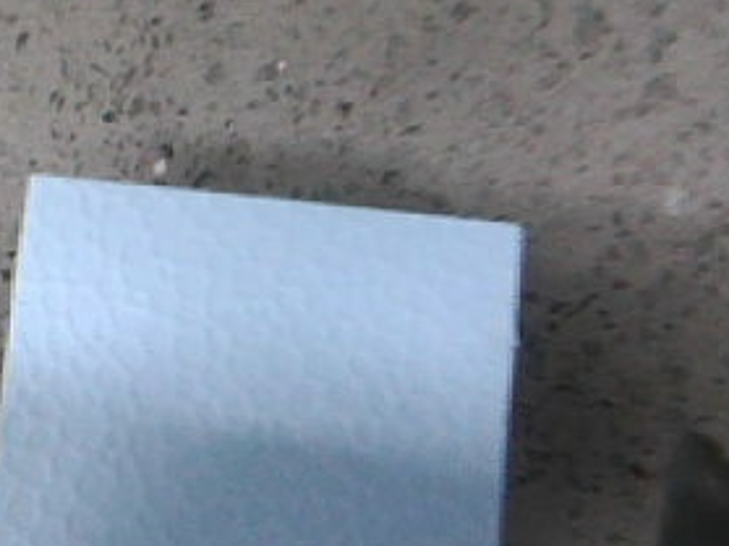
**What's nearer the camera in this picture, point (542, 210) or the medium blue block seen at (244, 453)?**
the medium blue block seen at (244, 453)

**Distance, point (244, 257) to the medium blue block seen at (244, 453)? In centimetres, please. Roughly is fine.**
about 2 cm

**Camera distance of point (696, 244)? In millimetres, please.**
about 218 mm

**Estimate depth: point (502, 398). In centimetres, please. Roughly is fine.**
about 15 cm

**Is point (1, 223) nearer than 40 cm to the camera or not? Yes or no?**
yes

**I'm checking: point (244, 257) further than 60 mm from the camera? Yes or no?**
yes

